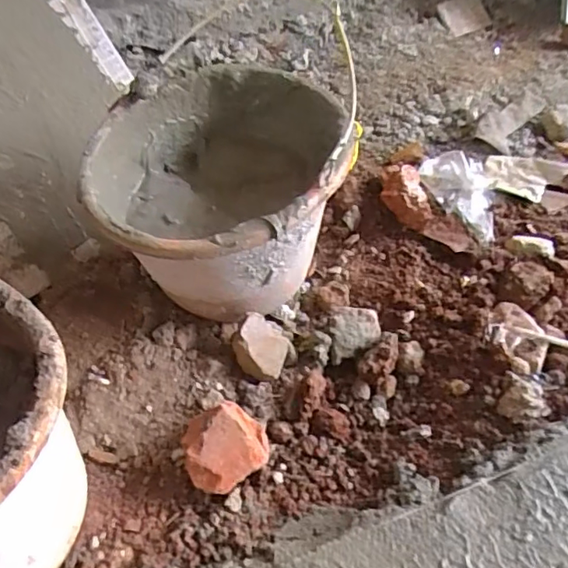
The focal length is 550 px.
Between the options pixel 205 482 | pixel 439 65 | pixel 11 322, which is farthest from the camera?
pixel 439 65

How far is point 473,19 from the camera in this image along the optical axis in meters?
1.089

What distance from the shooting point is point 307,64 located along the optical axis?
1.030 m

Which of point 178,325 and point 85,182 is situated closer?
point 85,182

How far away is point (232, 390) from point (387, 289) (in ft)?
0.747

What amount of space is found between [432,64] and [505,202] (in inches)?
15.16

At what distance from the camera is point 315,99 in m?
0.613

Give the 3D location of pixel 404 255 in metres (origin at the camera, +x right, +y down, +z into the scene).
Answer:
(0.156, -0.037, 0.708)

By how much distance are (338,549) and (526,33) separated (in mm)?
1050

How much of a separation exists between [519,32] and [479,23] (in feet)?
0.258

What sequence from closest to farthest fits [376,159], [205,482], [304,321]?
[205,482] < [304,321] < [376,159]

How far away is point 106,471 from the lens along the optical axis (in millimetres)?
554

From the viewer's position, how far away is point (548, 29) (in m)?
1.058

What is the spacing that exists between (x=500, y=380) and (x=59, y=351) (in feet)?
1.352

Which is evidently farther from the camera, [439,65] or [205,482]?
[439,65]

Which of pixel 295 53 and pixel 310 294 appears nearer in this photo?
pixel 310 294

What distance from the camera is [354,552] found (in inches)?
17.29

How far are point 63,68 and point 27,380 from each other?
476mm

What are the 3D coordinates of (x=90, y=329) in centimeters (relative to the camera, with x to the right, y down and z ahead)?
(-22.6, 5.3, 64.1)

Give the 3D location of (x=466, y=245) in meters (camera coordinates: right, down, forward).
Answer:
(0.233, -0.049, 0.700)

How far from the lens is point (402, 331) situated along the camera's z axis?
638 millimetres

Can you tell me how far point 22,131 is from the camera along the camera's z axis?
706mm

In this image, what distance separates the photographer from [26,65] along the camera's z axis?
2.320ft
